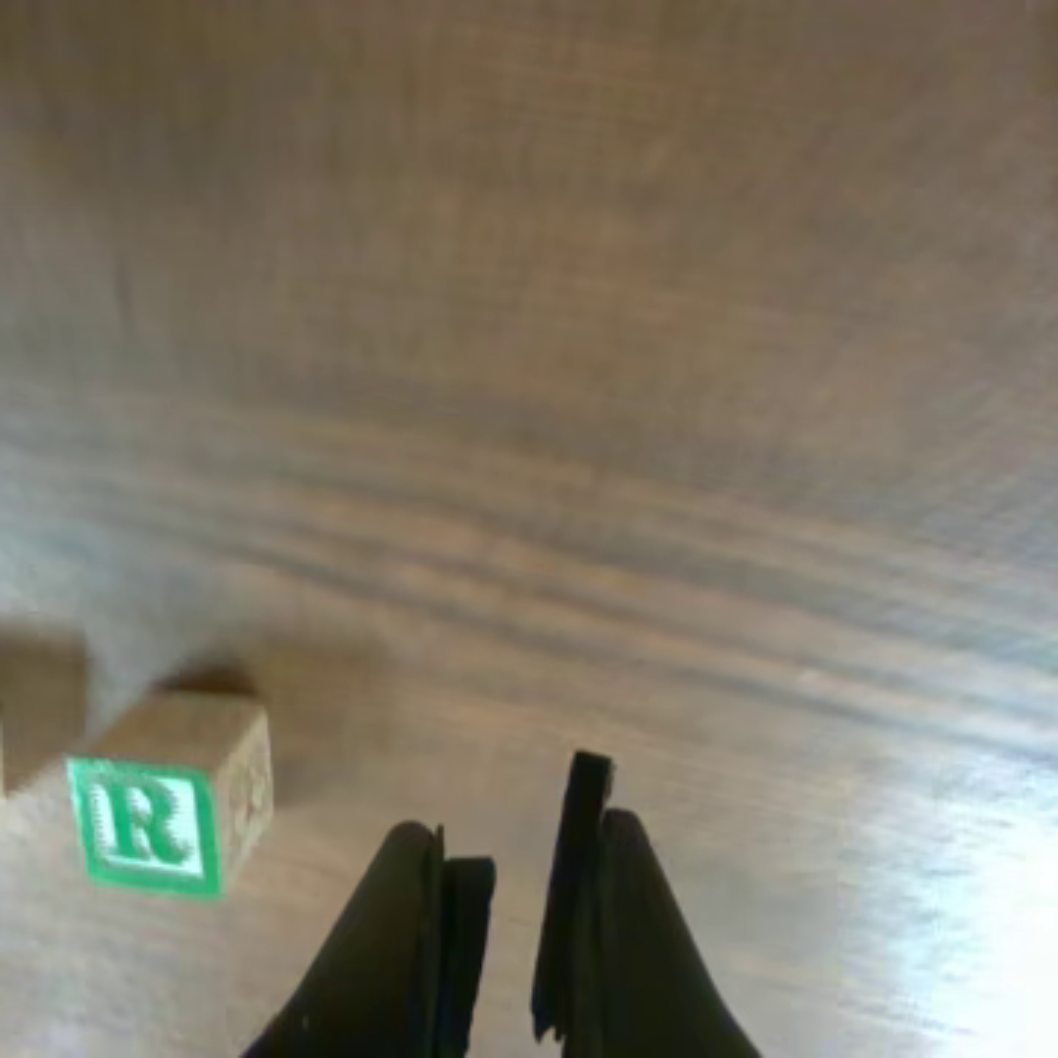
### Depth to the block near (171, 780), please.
7.3 inches.

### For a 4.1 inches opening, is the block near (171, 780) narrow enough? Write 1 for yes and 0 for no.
1

